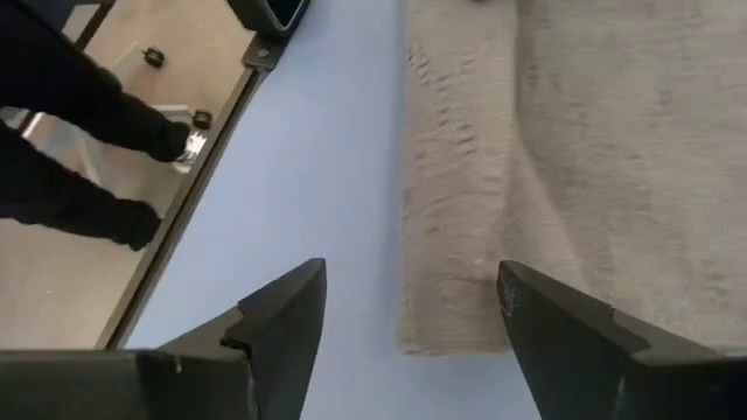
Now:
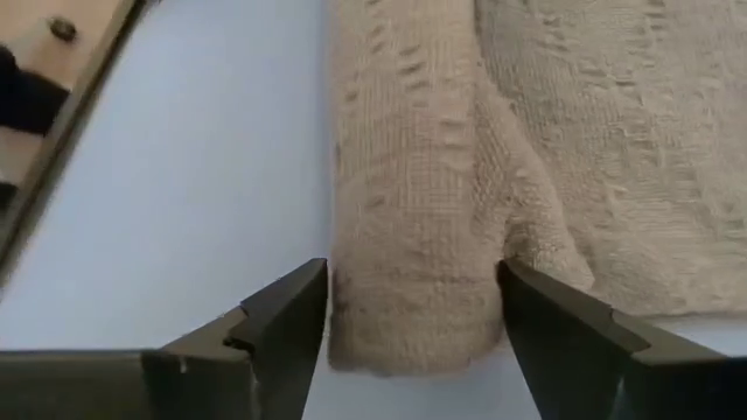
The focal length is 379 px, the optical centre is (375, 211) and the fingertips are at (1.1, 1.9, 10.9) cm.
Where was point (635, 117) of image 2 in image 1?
[638, 184]
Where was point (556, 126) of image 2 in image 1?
[573, 187]
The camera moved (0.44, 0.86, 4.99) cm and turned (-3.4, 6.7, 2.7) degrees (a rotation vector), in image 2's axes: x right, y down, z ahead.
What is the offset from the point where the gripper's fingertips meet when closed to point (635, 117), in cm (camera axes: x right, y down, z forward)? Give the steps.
Same point in image 1: (638, 184)
Lens distortion: small
Without the rotation = (638, 184) rotated by (3.4, -6.7, -2.7) degrees = (577, 153)
Parallax in x = 577 − 635 = -58 px
Pixels from centre = 577 − 375 = 202 px
Depth = (focal length × move right − pixels from centre × move ahead) / parallax = (379 × 0.44 − 202 × 4.99) / (-58) = (166.76 − 1007.98) / (-58) = -841.22 / (-58) = 14.5 cm
Right of the camera ≈ 10.1 cm
Down from the camera ≈ -3.7 cm
Offset = (right, down, depth) − fingertips = (10.1, -3.7, 14.5) − (1.1, 1.9, 10.9) = (9.0, -5.6, 3.6) cm
Between the fingers? no
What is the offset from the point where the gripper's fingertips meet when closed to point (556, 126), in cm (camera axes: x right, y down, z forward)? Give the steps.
Same point in image 1: (573, 187)
Lens distortion: small
Without the rotation = (573, 187) rotated by (3.4, -6.7, -2.7) degrees = (519, 158)
Parallax in x = 519 − 556 = -37 px
Pixels from centre = 519 − 375 = 144 px
Depth = (focal length × move right − pixels from centre × move ahead) / parallax = (379 × 0.44 − 144 × 4.99) / (-37) = (166.76 − 718.56) / (-37) = -551.8 / (-37) = 14.9 cm
Right of the camera = (x − centre x) × depth / focal length = (556 − 375) × 14.9 / 379 = 7.1 cm
Down from the camera = (y − centre y) × depth / focal length = (126 − 211) × 14.9 / 379 = -3.3 cm
Offset = (right, down, depth) − fingertips = (7.1, -3.3, 14.9) − (1.1, 1.9, 10.9) = (6.0, -5.2, 4.0) cm
Between the fingers? no
